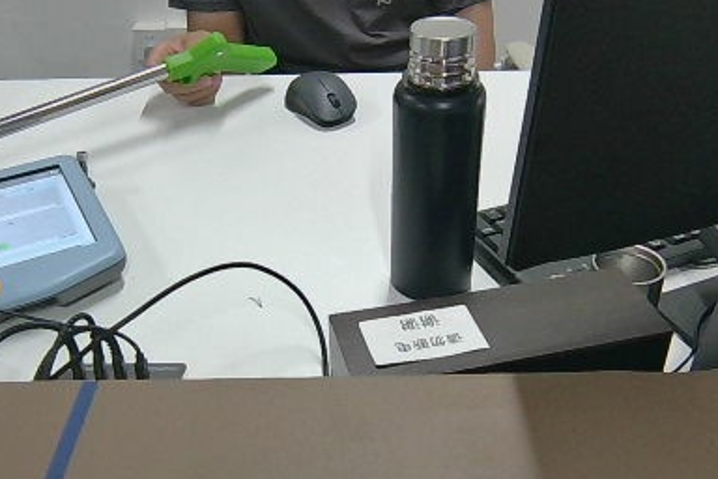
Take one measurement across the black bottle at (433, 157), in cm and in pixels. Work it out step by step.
Actual size ≈ 6.6 cm
Endpoints: (394, 157), (480, 159)
Apparent size = √((480 - 394)² + (159 - 157)²) = 86 px
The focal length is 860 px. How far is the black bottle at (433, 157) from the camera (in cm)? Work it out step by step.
Depth = focal length · actual size / apparent size = 860 · 6.6 / 86 = 66.0 cm
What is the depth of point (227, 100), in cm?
106.3
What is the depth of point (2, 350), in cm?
69.2
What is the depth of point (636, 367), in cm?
60.1
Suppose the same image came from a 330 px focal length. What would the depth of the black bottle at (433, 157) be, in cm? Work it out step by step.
Depth = focal length · actual size / apparent size = 330 · 6.6 / 86 = 25.3 cm
